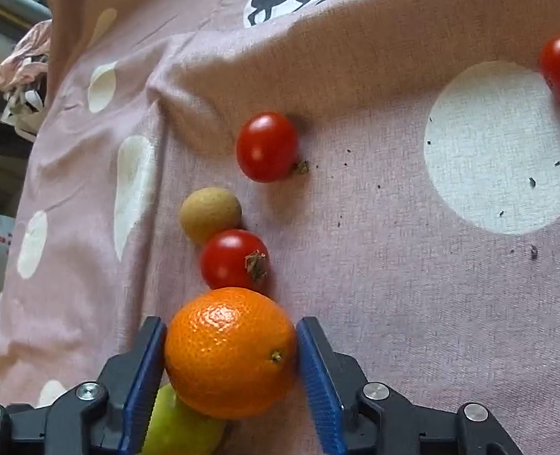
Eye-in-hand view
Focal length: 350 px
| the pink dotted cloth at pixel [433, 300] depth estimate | 10.6 cm. |
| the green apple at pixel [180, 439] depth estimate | 10.6 cm. |
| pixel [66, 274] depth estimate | 22.9 cm. |
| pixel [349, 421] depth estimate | 7.1 cm. |
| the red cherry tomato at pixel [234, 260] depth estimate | 12.8 cm. |
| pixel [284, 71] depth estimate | 14.6 cm. |
